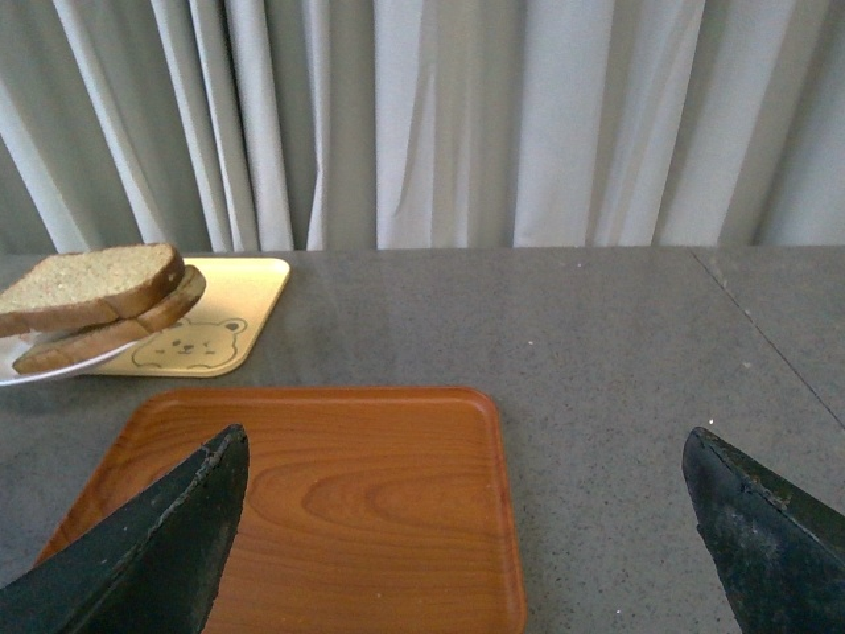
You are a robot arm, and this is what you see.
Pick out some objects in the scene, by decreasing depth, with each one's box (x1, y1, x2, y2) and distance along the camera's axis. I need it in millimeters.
- yellow cutting board: [90, 258, 290, 378], 557 mm
- bread slice: [0, 243, 185, 337], 426 mm
- bread slice: [12, 265, 206, 375], 418 mm
- brown wooden tray: [42, 388, 525, 634], 368 mm

